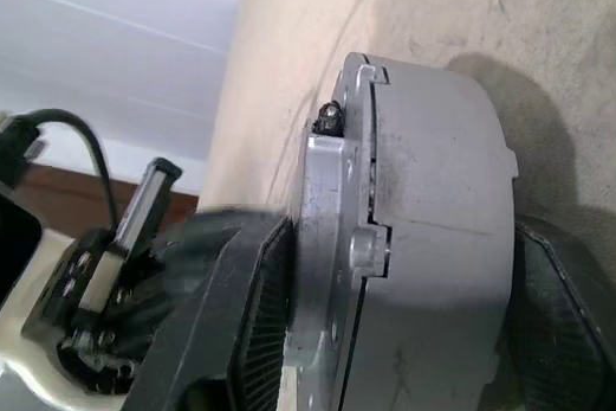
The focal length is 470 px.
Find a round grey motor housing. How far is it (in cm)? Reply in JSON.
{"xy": [406, 220], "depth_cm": 7.6}
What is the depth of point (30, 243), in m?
0.159
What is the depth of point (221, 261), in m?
0.076
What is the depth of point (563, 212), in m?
0.094
